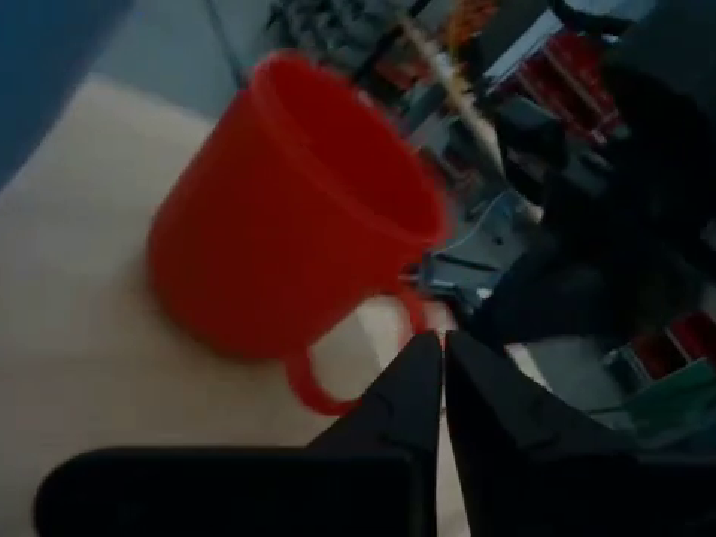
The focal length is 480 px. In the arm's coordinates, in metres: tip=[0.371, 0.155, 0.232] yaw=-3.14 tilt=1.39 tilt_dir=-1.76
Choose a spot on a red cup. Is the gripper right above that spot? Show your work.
Red cup: pixel (300, 215)
Spot straight below the gripper: (217, 509)
Gap right in the image ≈ -0.037 m (as if seen from straight overhead; perspective puts the point's pixel right of the landing spot)
Gap up in the image ≈ 0.045 m
Image right, in the arm's axes = (cos(yaw), sin(yaw)) = (cos(-3.14), sin(-3.14)) = (-1.000, -0.002)
Image up, in the arm's axes = (-sin(yaw), cos(yaw)) = (0.002, -1.000)
Move = gap right × image right + gap up × image up = -0.037 × (-1.000, -0.002) + 0.045 × (0.002, -1.000) = (0.037, -0.045) m
New position = tip + move = (0.371, 0.155) + (0.037, -0.045) = (0.408, 0.110) m
Distance to move = √(0.037² + (-0.045)²) = 0.058 m
Lined up (within 0.02 m)? 0.058 ≥ 0.02, so no
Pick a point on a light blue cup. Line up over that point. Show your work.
Light blue cup: pixel (8, 49)
Spot straight below the gripper: (217, 509)
Gap right in the image ≈ -0.108 m
Gap up in the image ≈ 0.031 m
Image right, in the arm's axes = (cos(yaw), sin(yaw)) = (cos(-3.14), sin(-3.14)) = (-1.000, -0.002)
Image up, in the arm's axes = (-sin(yaw), cos(yaw)) = (0.002, -1.000)
Move = gap right × image right + gap up × image up = -0.108 × (-1.000, -0.002) + 0.031 × (0.002, -1.000) = (0.108, -0.031) m
New position = tip + move = (0.371, 0.155) + (0.108, -0.031) = (0.479, 0.124) m
Distance to move = √(0.108² + (-0.031)²) = 0.112 m
Lined up already (within 0.02 m)? 0.112 ≥ 0.02, so no
